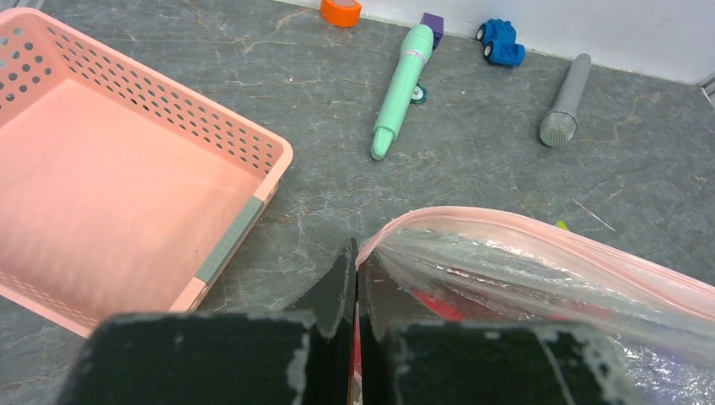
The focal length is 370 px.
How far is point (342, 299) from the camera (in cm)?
8.6
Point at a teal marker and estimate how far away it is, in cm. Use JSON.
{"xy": [416, 50], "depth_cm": 50.1}
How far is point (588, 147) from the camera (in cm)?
55.6
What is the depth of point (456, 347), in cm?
3.1
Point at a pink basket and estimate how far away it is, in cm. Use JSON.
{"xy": [142, 172], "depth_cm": 37.5}
